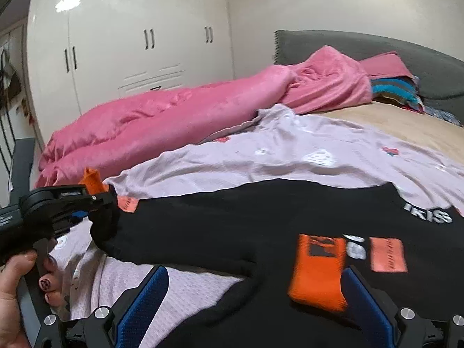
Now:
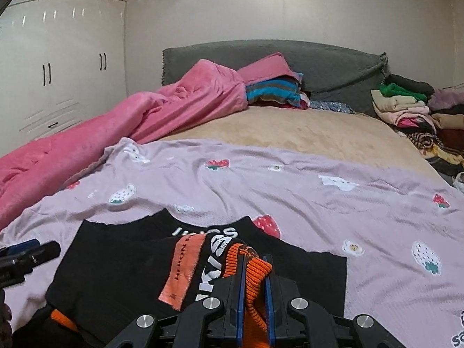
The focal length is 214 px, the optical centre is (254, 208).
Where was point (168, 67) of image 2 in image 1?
[281, 48]
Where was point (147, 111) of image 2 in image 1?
[288, 84]
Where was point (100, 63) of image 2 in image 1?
[206, 36]
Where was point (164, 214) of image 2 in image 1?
[390, 187]
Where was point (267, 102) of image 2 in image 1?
[388, 100]
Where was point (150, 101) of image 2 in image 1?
[290, 75]
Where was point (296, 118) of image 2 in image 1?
[423, 123]
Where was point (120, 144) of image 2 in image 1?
[275, 110]
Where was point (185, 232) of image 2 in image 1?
[414, 209]
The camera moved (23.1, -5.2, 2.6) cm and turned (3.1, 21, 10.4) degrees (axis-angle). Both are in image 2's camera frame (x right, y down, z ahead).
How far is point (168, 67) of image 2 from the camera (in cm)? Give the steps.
Same point in image 1: (281, 48)
Lens distortion: too large to triangulate
Depth by eye ≈ 171.8 cm
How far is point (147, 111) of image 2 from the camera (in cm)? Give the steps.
Same point in image 1: (288, 84)
Lens distortion: too large to triangulate
Depth by eye ≈ 82.3 cm
